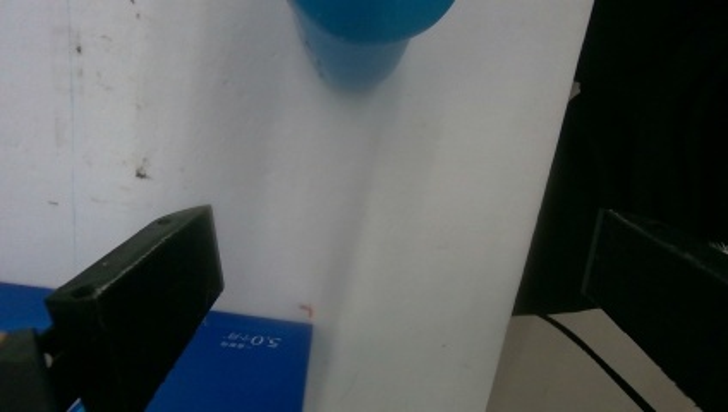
(1) What's the camera's distance to the box at x=248, y=340?
Solution: I'd say 226 mm.
(2) What's the camera's distance to the spot at pixel x=47, y=91?
Solution: I'd say 214 mm.
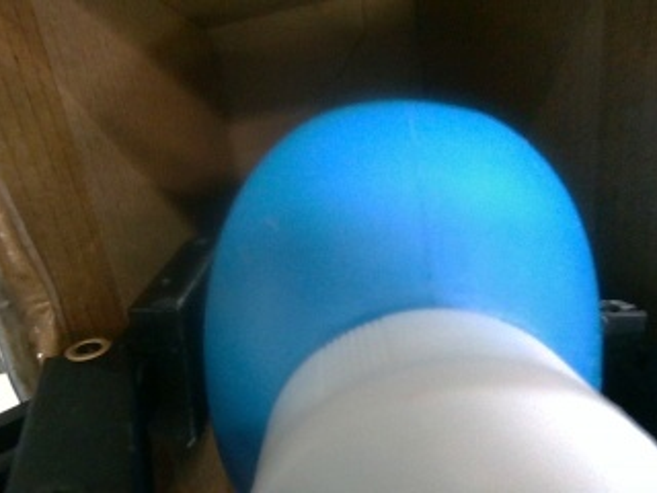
(3) What's the camera's distance to the spot at pixel x=243, y=93?
Solution: I'd say 202 mm.
(4) What's the camera's distance to the spot at pixel x=224, y=128?
Solution: I'd say 195 mm.
